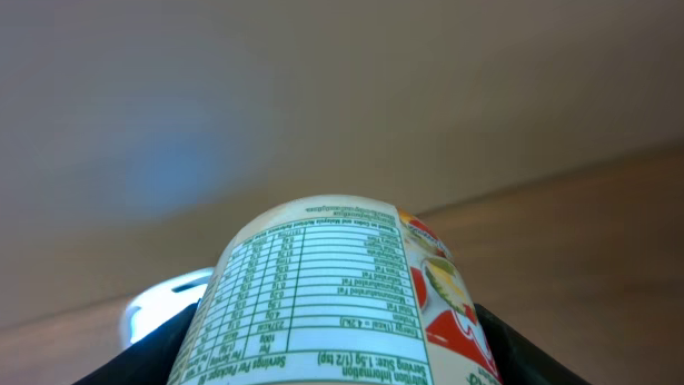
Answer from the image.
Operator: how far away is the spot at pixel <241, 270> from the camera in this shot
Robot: 7.8 centimetres
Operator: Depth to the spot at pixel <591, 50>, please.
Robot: 24.8 centimetres
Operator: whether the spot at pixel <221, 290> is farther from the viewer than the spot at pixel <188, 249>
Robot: no
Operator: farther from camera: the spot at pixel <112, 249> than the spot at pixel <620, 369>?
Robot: yes
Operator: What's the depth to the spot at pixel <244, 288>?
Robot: 7.3 centimetres
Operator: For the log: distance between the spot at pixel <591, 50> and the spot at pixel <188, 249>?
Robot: 38.4 centimetres
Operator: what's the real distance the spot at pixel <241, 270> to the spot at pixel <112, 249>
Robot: 33.6 centimetres
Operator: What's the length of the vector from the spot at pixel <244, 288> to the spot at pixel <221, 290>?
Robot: 0.7 centimetres
